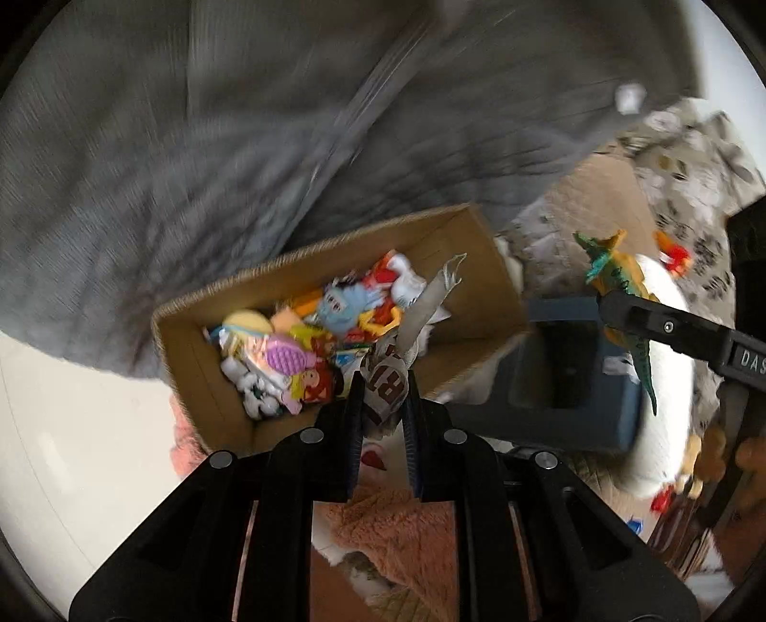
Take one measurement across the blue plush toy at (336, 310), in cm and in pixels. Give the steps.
Physical span ≈ 9.2 cm
Edges: (321, 324), (364, 286)
Span in the image = √((364 − 321)² + (324 − 286)²) = 57 px
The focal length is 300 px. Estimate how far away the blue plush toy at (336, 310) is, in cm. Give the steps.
Depth = focal length × physical span / span in the image = 300 × 9.2 / 57 = 48.4 cm
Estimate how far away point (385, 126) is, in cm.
15.2
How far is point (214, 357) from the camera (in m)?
0.35
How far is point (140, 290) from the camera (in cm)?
17.3
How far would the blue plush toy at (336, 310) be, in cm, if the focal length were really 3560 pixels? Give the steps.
Depth = focal length × physical span / span in the image = 3560 × 9.2 / 57 = 574.6 cm
